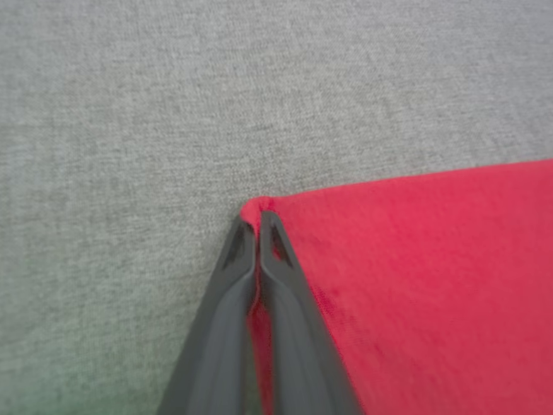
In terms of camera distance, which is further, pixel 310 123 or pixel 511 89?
pixel 511 89

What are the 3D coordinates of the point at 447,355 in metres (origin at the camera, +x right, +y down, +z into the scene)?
(0.049, 0.043, 0.090)

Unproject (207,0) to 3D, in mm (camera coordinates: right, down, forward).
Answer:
(-27, -82, 118)

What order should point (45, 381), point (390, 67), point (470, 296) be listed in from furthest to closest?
point (390, 67), point (470, 296), point (45, 381)

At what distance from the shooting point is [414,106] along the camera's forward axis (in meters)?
0.117

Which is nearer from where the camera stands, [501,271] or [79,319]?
[79,319]

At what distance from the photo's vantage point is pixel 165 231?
0.291 ft

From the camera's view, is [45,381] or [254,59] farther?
[254,59]

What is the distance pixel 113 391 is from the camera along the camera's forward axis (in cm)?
7.6

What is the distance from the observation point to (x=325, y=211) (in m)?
0.099

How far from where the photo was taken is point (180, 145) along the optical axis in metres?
0.097

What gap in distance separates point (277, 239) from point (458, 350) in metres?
0.062

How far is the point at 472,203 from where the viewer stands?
4.27 inches

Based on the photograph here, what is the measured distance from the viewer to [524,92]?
0.424ft

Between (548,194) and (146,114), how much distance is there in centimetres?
14.7

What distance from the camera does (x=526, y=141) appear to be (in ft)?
0.398

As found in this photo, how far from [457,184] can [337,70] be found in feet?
0.197

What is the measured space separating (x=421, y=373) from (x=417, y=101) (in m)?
0.093

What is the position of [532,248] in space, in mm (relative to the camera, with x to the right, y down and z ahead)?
(87, 14, 106)

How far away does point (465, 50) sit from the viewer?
131 millimetres

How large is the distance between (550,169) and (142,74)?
6.14 inches

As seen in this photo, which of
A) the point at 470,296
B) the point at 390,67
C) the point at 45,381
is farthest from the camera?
the point at 390,67

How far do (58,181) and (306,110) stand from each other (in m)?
0.082
